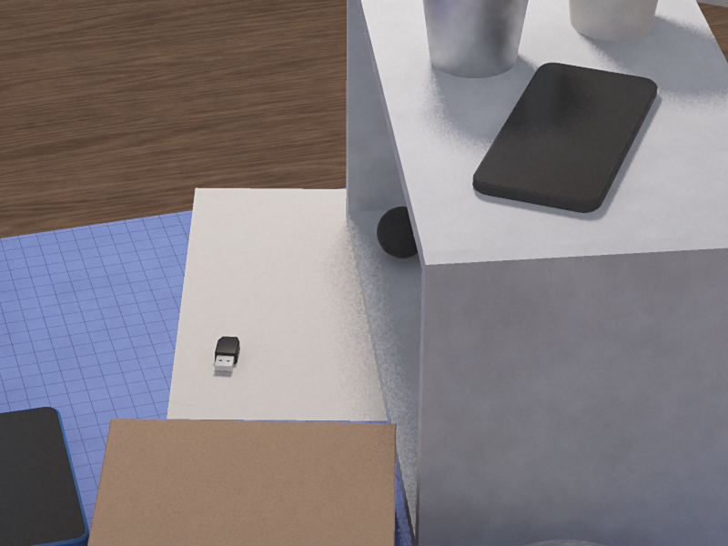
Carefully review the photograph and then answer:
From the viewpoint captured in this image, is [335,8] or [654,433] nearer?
[654,433]

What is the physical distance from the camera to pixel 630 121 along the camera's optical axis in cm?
140.3

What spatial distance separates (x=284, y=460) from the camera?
54.90 inches

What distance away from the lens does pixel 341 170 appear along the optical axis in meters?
3.47

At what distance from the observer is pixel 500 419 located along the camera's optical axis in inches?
53.08

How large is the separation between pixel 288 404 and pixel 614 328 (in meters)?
0.30

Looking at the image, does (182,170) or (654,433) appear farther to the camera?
(182,170)

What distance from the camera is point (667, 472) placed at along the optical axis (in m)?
1.39

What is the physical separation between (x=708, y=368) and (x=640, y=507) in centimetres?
10.6

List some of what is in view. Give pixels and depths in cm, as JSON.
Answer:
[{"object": "USB stick", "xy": [227, 353], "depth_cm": 158.3}, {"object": "ball", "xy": [397, 233], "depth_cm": 165.1}]

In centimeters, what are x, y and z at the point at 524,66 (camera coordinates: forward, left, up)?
(147.7, -10.2, 13.1)

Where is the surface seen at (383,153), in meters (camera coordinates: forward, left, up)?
(1.703, -0.014, 0.088)

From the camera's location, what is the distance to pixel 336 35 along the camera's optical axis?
3834mm

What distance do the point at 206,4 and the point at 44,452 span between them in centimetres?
250.3

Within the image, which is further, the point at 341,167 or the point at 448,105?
the point at 341,167

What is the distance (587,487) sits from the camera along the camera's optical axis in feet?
4.54

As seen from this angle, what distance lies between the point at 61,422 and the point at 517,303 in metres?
0.36

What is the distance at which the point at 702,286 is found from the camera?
51.67 inches
